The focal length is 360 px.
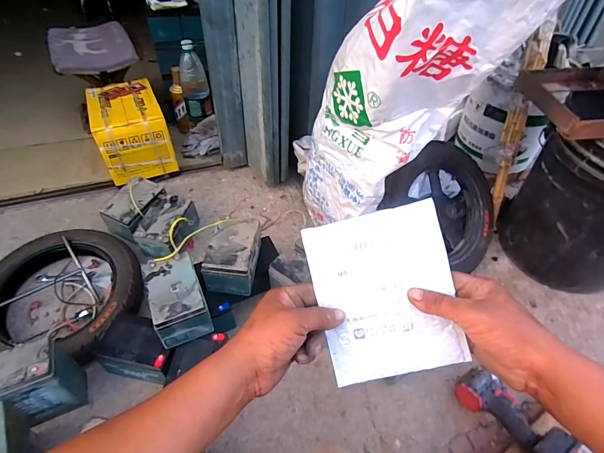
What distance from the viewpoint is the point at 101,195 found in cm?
109.5

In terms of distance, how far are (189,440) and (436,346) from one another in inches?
10.28

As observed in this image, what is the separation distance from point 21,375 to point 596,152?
1.129 m

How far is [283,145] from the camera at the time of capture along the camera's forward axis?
3.460 feet

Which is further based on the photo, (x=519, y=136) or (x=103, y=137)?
(x=103, y=137)

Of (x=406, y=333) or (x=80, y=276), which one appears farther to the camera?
(x=80, y=276)

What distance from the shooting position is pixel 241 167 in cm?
120.7

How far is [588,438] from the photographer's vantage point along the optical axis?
11.50 inches

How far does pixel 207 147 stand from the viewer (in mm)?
1234

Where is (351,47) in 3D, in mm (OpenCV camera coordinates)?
(79, -284, 572)

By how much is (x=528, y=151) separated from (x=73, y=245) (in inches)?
52.16

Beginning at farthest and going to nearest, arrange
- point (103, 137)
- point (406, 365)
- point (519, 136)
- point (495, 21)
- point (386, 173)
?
point (103, 137) → point (519, 136) → point (386, 173) → point (495, 21) → point (406, 365)

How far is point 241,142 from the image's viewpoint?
113.6cm

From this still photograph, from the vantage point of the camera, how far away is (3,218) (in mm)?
1029

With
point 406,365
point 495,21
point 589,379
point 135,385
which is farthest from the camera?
point 135,385

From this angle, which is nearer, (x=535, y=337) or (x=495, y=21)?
(x=535, y=337)

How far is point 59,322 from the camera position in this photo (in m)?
0.846

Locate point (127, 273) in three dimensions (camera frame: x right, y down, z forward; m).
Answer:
(-0.420, 0.114, 0.869)

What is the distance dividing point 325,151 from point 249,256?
275 mm

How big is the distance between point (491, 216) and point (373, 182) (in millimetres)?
478

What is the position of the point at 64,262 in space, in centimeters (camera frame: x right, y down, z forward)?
(-61.8, 9.5, 93.9)

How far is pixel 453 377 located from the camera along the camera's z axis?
78.4 cm

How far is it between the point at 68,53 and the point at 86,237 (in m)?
0.640
